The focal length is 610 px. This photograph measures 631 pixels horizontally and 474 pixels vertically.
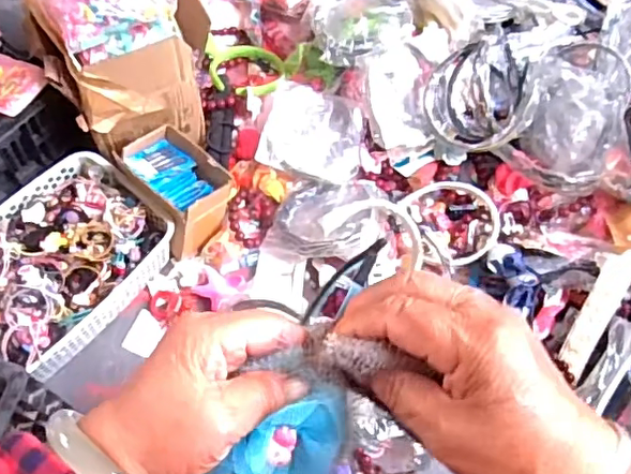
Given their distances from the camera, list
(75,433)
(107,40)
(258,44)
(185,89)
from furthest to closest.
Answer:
1. (258,44)
2. (185,89)
3. (107,40)
4. (75,433)

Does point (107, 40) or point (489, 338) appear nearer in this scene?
point (489, 338)

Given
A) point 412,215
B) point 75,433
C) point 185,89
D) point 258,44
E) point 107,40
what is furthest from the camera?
point 258,44

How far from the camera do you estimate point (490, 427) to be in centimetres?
24.5

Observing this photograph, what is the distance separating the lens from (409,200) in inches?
36.78

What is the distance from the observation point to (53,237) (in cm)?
75.6

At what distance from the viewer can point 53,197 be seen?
31.19 inches

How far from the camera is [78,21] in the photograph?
2.184ft

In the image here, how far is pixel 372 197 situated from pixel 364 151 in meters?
0.088

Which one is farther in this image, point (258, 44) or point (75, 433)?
point (258, 44)

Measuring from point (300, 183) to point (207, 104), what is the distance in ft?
0.619

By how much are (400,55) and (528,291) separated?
0.391 metres

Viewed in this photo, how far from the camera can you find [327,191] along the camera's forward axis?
35.62 inches

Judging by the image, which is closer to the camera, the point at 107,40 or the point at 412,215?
the point at 107,40

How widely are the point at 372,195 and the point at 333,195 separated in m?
0.057

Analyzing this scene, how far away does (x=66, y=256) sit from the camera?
746 mm

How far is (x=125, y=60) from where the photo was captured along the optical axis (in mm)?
704

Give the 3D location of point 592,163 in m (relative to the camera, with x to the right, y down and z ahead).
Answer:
(0.383, -0.102, 0.870)

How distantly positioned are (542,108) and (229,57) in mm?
500

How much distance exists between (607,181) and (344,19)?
45.2 centimetres

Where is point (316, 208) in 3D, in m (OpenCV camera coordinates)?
(0.001, -0.042, 0.911)

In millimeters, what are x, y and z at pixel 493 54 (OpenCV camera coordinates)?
(295, -304, 1037)

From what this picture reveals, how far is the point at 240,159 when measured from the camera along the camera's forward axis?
93.9 cm
